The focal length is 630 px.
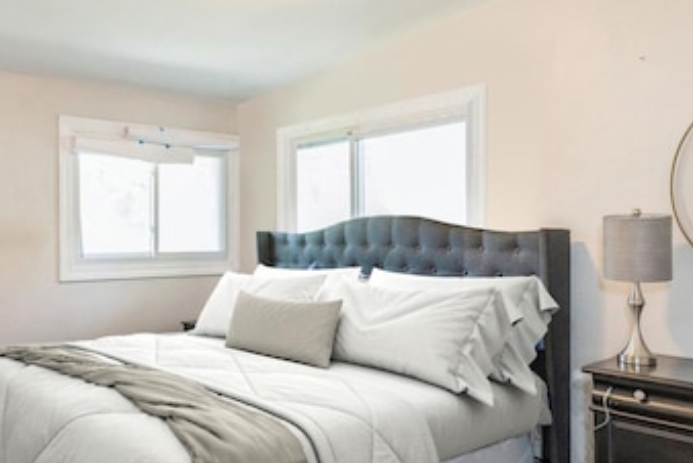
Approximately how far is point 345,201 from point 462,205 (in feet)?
2.96

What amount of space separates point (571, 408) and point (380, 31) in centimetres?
219

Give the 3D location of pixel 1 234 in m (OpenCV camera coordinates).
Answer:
(-2.17, 0.02, 3.60)

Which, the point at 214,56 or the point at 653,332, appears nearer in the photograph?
the point at 653,332

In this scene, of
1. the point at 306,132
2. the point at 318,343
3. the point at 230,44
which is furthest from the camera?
the point at 306,132

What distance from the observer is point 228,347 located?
3241 mm

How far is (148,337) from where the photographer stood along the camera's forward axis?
3.44 m

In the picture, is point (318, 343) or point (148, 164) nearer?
point (318, 343)

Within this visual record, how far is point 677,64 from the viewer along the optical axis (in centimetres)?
287

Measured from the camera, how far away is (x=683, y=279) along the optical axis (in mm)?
2843

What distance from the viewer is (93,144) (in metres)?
4.02

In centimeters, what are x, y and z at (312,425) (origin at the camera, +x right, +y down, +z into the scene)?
(-12, 63, 204)

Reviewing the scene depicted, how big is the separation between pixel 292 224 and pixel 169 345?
161cm

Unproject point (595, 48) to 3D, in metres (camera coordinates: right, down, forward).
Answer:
(1.08, -0.82, 3.09)

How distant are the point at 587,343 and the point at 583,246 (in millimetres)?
441

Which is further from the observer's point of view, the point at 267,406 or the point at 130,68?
the point at 130,68

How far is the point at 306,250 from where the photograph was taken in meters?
4.20

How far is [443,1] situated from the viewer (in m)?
3.31

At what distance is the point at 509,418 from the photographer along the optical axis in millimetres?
2788

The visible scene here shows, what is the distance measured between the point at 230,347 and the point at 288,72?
2.01 m

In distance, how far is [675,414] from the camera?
246cm

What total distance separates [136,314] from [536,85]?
9.59ft

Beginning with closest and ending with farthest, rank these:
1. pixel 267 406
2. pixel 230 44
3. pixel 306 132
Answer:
1. pixel 267 406
2. pixel 230 44
3. pixel 306 132
